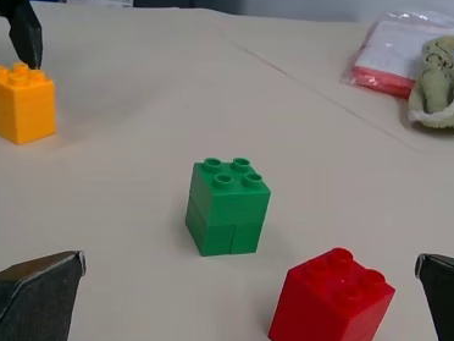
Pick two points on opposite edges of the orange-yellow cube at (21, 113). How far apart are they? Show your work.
Actual size: about 4.9 cm
Edge pixels: (16, 64), (25, 142)
Size in the image = sqrt((25 - 16)^2 + (142 - 64)^2) = 79 px
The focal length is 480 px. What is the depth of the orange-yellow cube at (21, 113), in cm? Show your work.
Distance = focal length * actual size / size in the image = 480 * 4.9 / 79 = 29.8 cm
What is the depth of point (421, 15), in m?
0.778
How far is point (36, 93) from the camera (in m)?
0.307
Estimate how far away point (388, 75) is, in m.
0.560
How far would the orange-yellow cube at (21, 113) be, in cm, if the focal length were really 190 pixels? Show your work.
Distance = focal length * actual size / size in the image = 190 * 4.9 / 79 = 11.8 cm
